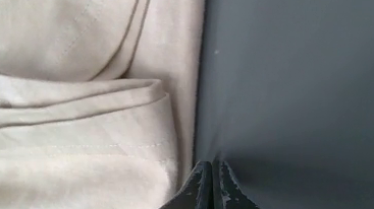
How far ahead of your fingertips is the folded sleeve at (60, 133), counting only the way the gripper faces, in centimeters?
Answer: 2.3 centimeters
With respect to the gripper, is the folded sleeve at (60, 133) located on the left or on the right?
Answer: Left
